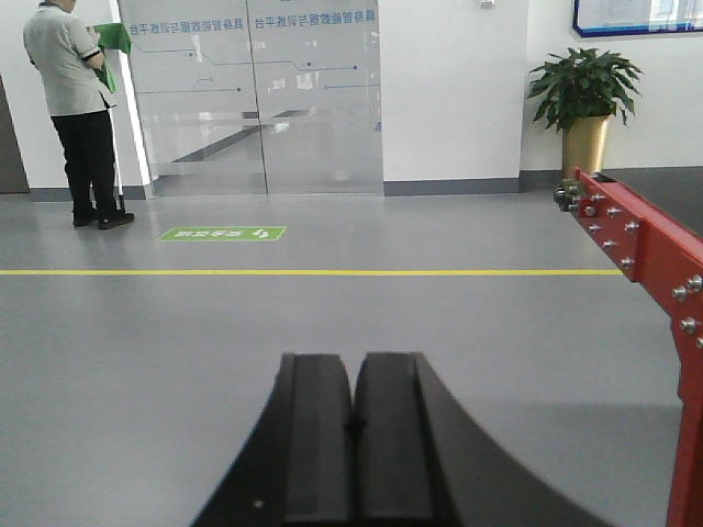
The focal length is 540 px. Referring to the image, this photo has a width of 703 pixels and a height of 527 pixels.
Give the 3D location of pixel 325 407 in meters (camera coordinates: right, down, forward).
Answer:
(-0.005, 0.031, 0.105)

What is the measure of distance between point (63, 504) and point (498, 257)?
203.1cm

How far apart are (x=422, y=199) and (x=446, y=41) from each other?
3.393 ft

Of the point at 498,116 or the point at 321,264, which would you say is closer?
the point at 321,264

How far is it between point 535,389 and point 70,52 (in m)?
3.032

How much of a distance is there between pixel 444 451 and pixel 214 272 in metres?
2.682

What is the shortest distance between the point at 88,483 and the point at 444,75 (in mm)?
3083

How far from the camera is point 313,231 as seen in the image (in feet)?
10.557

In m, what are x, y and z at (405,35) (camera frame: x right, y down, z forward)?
(0.348, -1.367, 3.555)

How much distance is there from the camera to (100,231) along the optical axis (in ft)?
11.377

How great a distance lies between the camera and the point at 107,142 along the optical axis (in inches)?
132.82

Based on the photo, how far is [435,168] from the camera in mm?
3795

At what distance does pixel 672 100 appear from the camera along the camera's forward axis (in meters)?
3.613

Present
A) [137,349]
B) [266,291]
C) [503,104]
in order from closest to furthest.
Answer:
[137,349], [266,291], [503,104]

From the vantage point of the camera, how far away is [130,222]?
360.9 cm

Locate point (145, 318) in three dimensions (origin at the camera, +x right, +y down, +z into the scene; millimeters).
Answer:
(-850, 304, 2243)

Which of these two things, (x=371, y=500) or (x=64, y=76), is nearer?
(x=371, y=500)

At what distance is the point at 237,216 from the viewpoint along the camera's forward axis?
11.739 ft

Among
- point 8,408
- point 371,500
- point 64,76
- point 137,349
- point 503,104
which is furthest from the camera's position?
point 503,104

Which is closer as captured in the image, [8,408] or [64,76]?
[8,408]

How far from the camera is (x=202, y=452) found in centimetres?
146.7

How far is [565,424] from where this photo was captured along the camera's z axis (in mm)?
1492

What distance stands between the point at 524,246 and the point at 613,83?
4.453ft
